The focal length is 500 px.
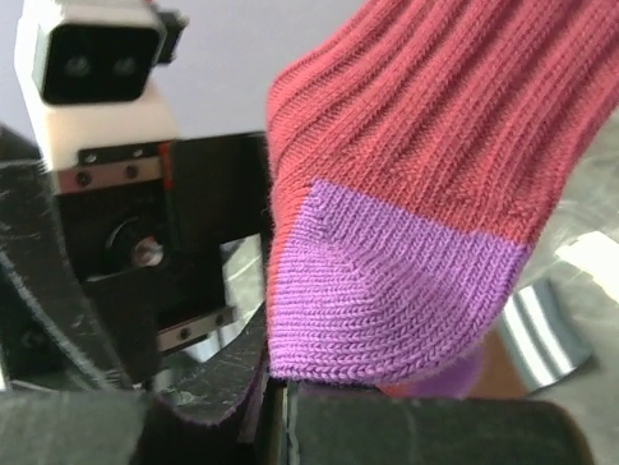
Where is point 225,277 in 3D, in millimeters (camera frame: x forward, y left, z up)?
(251, 42, -23)

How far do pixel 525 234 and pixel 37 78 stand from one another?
0.176 metres

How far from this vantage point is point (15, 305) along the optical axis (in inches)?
6.71

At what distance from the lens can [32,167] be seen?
0.555 ft

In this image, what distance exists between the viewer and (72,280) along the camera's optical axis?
16.6 centimetres

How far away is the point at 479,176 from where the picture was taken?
0.320 feet

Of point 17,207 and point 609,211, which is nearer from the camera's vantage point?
point 17,207

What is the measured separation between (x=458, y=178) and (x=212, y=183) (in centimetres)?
15.0

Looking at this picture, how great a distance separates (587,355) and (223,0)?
538mm

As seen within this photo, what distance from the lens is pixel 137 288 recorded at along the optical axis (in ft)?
0.686

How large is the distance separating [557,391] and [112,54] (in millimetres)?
361

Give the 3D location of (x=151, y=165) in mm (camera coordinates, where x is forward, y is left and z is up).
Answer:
(213, 67, 28)

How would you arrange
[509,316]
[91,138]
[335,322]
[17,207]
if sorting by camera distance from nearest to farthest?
1. [335,322]
2. [17,207]
3. [91,138]
4. [509,316]

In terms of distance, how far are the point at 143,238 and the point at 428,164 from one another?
0.154m

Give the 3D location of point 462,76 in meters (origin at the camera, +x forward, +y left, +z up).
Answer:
(0.103, -0.031, 0.032)

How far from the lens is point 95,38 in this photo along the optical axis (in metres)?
0.179

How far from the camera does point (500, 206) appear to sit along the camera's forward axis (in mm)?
96

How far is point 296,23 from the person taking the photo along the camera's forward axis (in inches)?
25.72

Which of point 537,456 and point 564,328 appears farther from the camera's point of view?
point 564,328

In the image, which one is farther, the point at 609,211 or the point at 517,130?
the point at 609,211

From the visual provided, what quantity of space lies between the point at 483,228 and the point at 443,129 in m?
0.021

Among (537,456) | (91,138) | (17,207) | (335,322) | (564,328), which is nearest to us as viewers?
(537,456)

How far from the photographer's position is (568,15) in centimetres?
10.0
